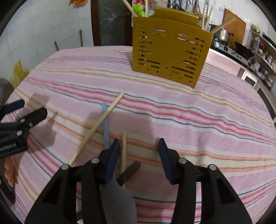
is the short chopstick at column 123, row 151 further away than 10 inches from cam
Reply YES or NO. NO
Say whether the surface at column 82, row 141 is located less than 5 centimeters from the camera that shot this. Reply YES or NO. NO
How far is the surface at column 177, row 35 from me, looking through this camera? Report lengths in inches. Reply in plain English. Along the camera's viewing axis, the surface at column 177, row 35 is 5.7 inches out.
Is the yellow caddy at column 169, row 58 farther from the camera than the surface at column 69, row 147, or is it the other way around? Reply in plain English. For the yellow caddy at column 169, row 58 versus the surface at column 69, row 147, the deeper object is the yellow caddy at column 169, row 58.
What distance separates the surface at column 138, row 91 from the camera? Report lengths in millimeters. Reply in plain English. In this image, the depth of the surface at column 138, row 91 is roughly 185 millimeters.
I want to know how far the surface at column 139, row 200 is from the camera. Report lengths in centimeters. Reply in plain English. The distance from the camera to the surface at column 139, row 200 is 8.2 centimeters.
